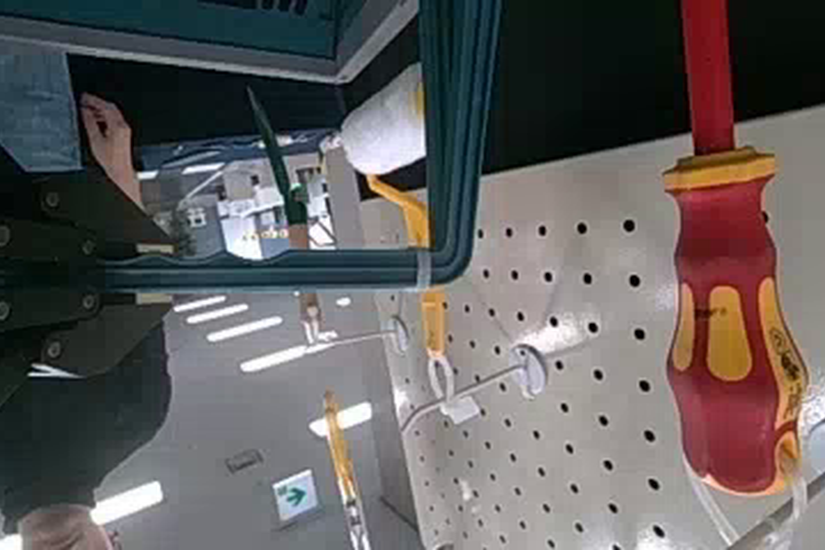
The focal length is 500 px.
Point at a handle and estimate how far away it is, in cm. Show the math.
Position in the image: (736, 370)
Edge pixels: (703, 156), (757, 493)
Size in the image = √((757 − 703)² + (493 − 156)²) = 341 px
Real size ≈ 9.3 cm
Depth = focal length × real size / size in the image = 500 × 9.3 / 341 = 13.6 cm
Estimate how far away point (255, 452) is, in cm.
282.9
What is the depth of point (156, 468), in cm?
266.8
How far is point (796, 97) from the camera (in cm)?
18.9
